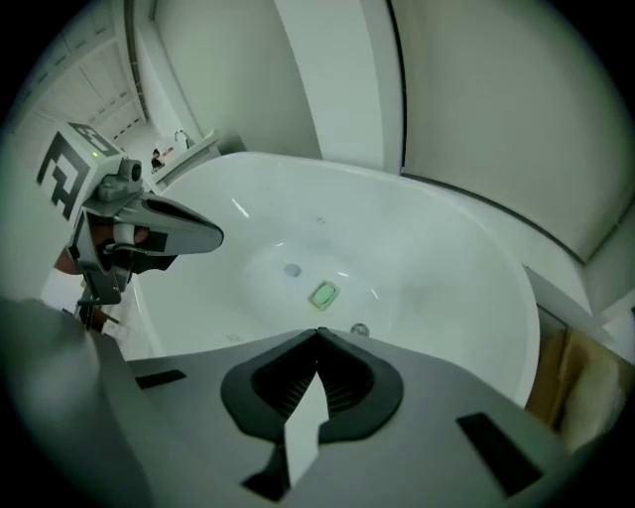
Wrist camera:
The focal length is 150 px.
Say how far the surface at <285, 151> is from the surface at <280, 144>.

Approximately 0.048 metres

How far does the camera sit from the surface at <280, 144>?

Approximately 0.710 metres

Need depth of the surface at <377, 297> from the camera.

Approximately 0.510 metres

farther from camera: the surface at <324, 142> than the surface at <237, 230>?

Nope

